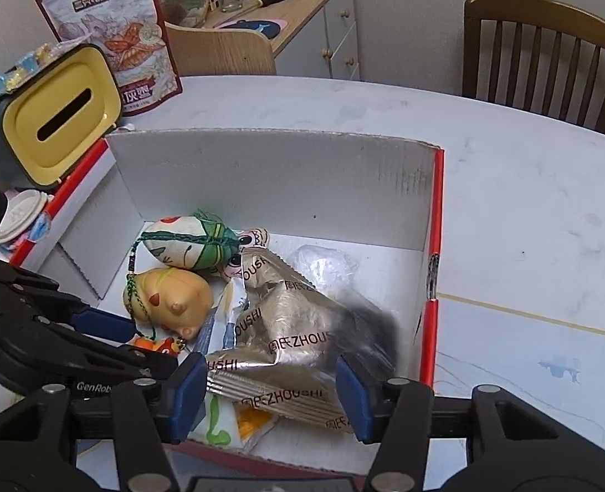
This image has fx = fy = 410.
(1) How much distance separates the camera from the point at 546,120? Round it. Tell me briefly.
Solution: Looks like 0.45 metres.
(2) How much distance separates the camera from the yellow tissue holder seen at 54,114? Round it. Tell me briefly.
Solution: Looks like 0.42 metres.
(3) How much distance separates the camera from the point at 423,416? Round it. Tell me briefly.
Solution: Looks like 0.08 metres.
(4) How much distance separates the camera from the tabletop seen at 553,225? Round it. Tell me briefly.
Solution: Looks like 0.35 metres.
(5) How much distance separates the camera from the silver foil packet seen at 287,326? Round it. Tell me briefly.
Solution: Looks like 0.22 metres.
(6) How much distance separates the camera from the point at 236,283? Round it. Tell me briefly.
Solution: Looks like 0.25 metres.
(7) Are the camera and the point at 472,277 separated by more than 0.2 metres? Return a boolean.
Solution: True
(8) camera to the point at 151,5 longer than camera to the point at 486,181? Return a boolean.
Solution: True
